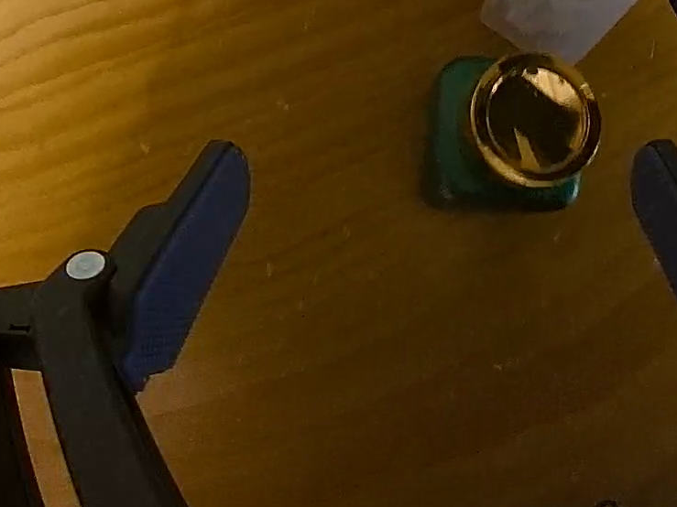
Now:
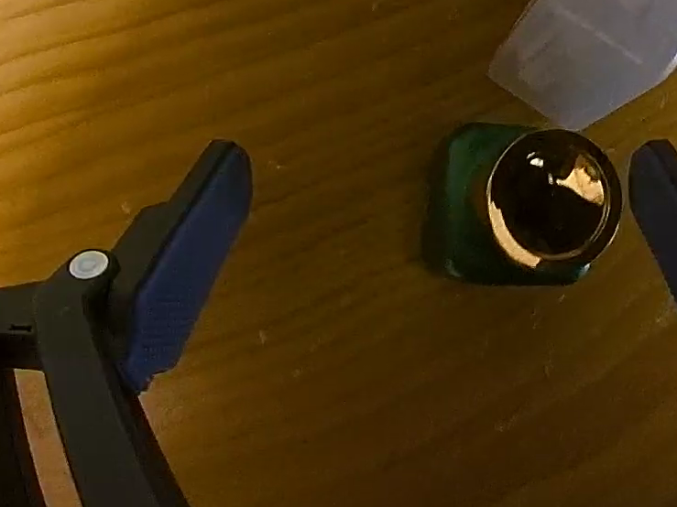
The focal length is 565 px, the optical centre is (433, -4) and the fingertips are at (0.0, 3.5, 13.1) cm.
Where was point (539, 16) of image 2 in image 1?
out of view
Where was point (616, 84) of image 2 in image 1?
[596, 22]
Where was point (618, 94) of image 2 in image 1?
[599, 29]
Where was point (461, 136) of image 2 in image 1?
[453, 68]
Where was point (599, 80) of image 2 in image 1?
[581, 23]
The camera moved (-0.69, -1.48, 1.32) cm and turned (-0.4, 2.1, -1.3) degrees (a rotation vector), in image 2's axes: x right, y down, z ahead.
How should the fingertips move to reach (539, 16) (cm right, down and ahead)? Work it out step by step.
In image 1: out of view, so can't triangulate
Depth ≈ 11.7 cm
Right of the camera = (x - centre x) × depth / focal length = (539 - 433) × 11.7 / 565 = 2.2 cm
Down from the camera = (y - centre y) × depth / focal length = (16 - (-4)) × 11.7 / 565 = 0.4 cm
From the fingertips = (right, down, depth) - fingertips = (2.2, 0.4, 11.7) - (0.0, 3.5, 13.1) = (2.2, -3.1, -1.4) cm
Between the fingers? no
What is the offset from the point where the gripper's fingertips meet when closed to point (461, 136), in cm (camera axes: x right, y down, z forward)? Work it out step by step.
In image 1: (453, 68)
Lens distortion: small
With the camera's turn undone = (453, 68) rotated by (0.4, -2.1, 1.3) degrees = (431, 64)
Shift in y = 64 - 136 = -72 px
Pixels from centre = 64 - (-4) = 68 px
Depth = (focal length × move down - pixels from centre × move ahead) / shift = (565 × (-1.48) - 68 × 1.32) / (-72) = (-836.2 - 89.76) / (-72) = -925.96 / (-72) = 12.9 cm
Right of the camera = (x - centre x) × depth / focal length = (461 - 433) × 12.9 / 565 = 0.6 cm
Down from the camera = (y - centre y) × depth / focal length = (136 - (-4)) × 12.9 / 565 = 3.2 cm
From the fingertips = (right, down, depth) - fingertips = (0.6, 3.2, 12.9) - (0.0, 3.5, 13.1) = (0.6, -0.3, -0.2) cm
Between the fingers? yes
